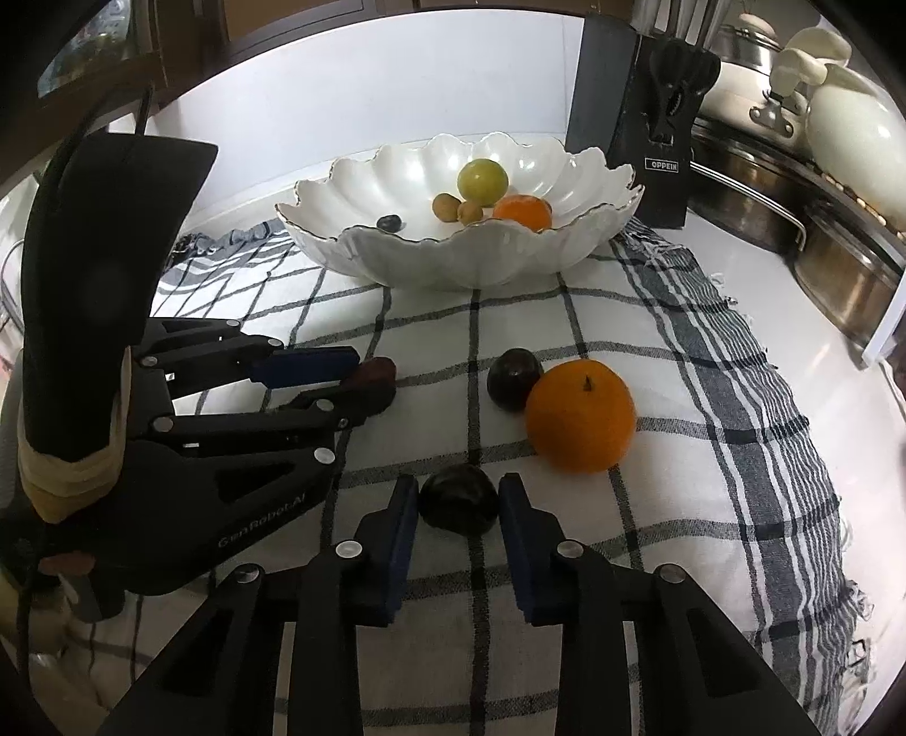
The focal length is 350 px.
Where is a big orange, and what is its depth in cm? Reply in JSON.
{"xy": [580, 410], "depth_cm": 12.0}
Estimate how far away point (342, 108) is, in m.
0.305
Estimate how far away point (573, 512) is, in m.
0.128
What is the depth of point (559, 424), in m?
0.124
